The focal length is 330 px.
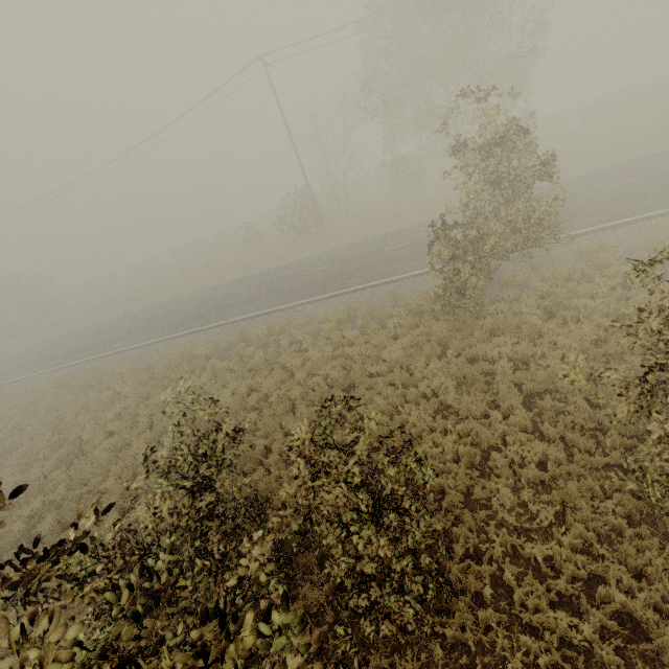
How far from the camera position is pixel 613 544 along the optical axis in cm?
543

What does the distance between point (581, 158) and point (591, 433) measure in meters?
20.7

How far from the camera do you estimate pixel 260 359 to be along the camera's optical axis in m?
14.0

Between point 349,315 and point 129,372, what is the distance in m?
12.0

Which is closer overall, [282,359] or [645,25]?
[282,359]

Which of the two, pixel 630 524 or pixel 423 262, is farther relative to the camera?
pixel 423 262

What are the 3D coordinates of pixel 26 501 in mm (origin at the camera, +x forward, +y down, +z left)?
(11383, 5674, 10476)

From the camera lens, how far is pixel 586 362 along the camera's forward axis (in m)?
7.97

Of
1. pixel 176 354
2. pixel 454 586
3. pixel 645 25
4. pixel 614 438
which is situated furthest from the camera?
pixel 645 25

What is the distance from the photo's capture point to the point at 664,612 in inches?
183

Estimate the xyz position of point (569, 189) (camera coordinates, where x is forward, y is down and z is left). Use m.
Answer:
(16.45, -7.12, -11.54)

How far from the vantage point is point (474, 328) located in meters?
10.6

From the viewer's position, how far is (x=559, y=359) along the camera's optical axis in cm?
852

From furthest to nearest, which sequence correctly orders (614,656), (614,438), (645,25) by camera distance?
(645,25) > (614,438) > (614,656)

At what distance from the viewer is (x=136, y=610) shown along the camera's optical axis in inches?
89.4

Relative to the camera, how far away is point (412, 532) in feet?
14.8

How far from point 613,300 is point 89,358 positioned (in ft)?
89.0

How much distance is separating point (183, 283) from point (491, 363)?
93.5 ft

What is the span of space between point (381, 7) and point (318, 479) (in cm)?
2664

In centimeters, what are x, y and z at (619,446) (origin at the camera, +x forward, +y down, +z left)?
(658, 221, -561)
